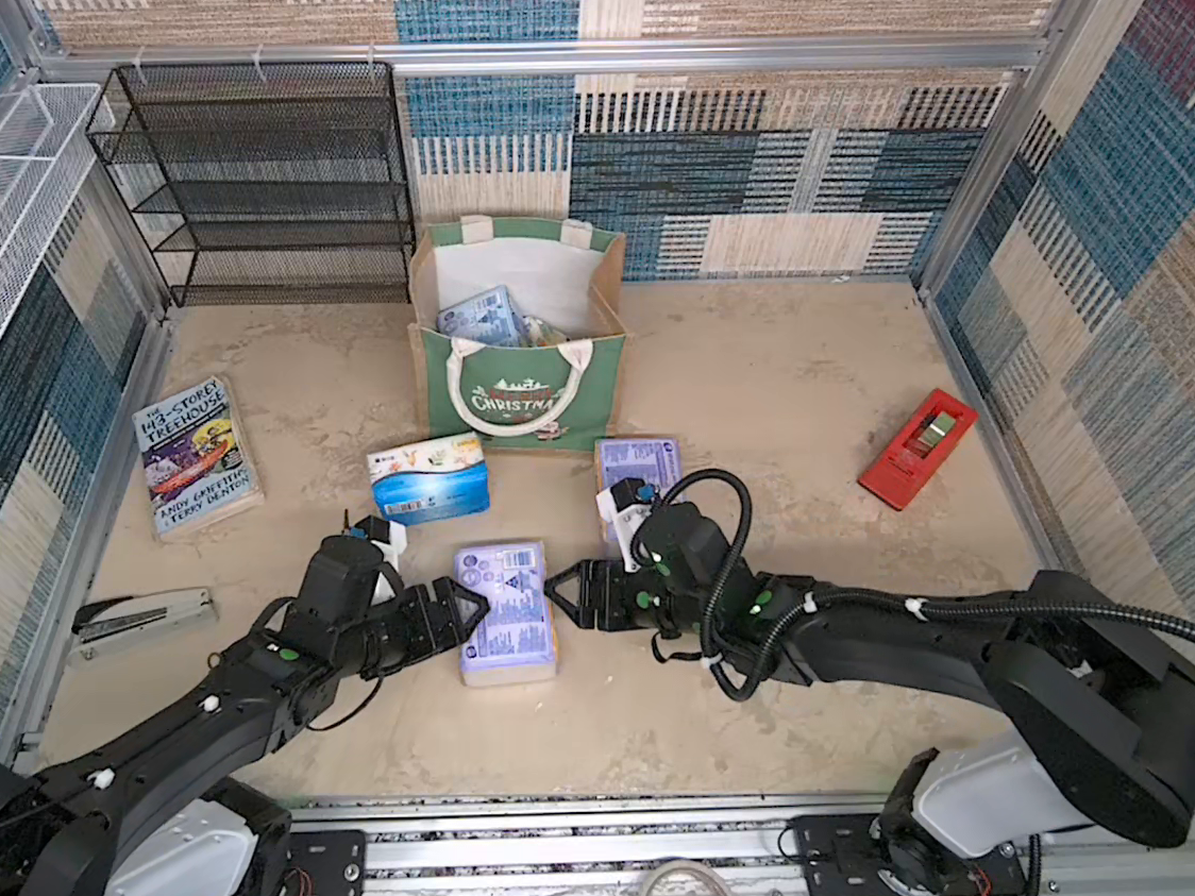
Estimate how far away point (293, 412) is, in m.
1.086
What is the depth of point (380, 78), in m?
0.949
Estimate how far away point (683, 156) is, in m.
1.108
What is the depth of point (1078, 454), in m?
0.954
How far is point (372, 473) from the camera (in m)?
0.925
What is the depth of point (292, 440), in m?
1.067
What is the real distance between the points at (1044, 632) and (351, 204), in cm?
95.2
